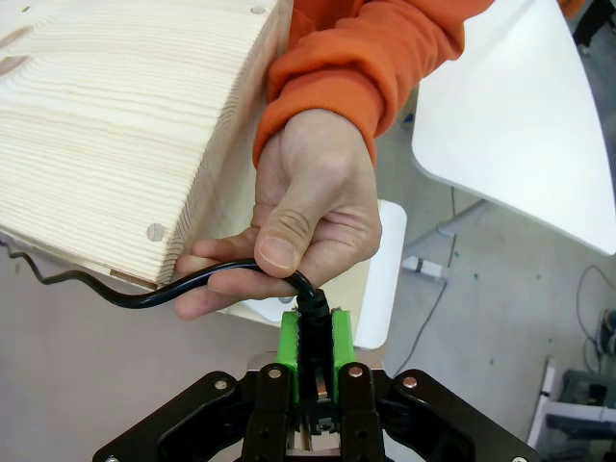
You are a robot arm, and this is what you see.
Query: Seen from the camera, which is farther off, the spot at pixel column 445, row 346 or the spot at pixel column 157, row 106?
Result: the spot at pixel column 445, row 346
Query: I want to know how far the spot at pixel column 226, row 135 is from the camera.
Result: 6.8 inches
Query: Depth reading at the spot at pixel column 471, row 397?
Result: 53.0 inches
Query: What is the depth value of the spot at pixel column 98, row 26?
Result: 6.2 inches
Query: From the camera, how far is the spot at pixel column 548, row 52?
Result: 30.4 inches
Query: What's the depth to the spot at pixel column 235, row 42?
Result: 6.5 inches
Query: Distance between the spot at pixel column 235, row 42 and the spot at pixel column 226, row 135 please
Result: 2.1 inches
